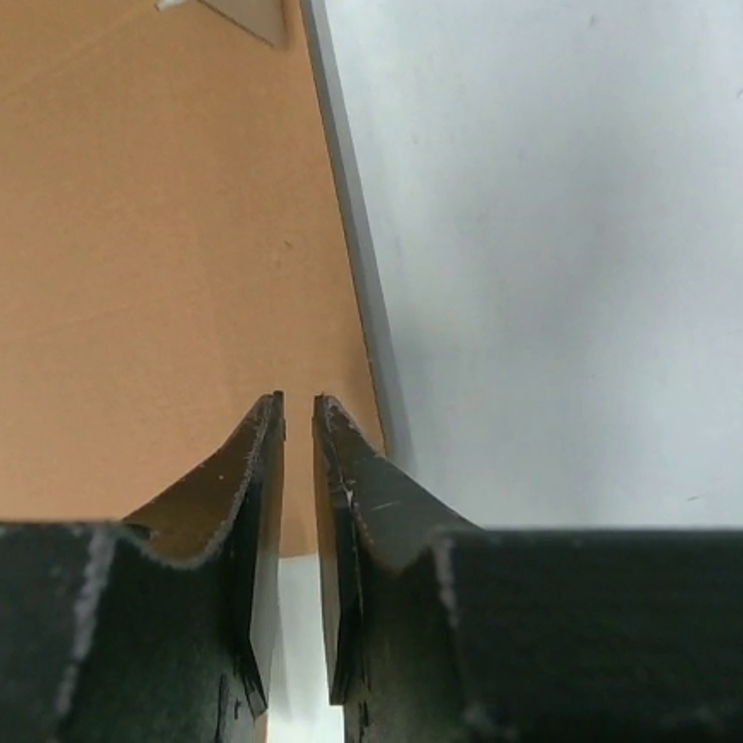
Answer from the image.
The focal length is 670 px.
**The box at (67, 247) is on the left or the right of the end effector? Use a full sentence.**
From the hand's current position, the box at (67, 247) is to the left.

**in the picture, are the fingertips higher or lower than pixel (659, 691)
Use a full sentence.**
The fingertips are higher in the picture.

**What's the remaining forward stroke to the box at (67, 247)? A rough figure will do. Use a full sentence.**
Along where the gripper points, the separation between its tips and the box at (67, 247) is 0.10 metres.

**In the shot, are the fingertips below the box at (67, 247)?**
Yes.

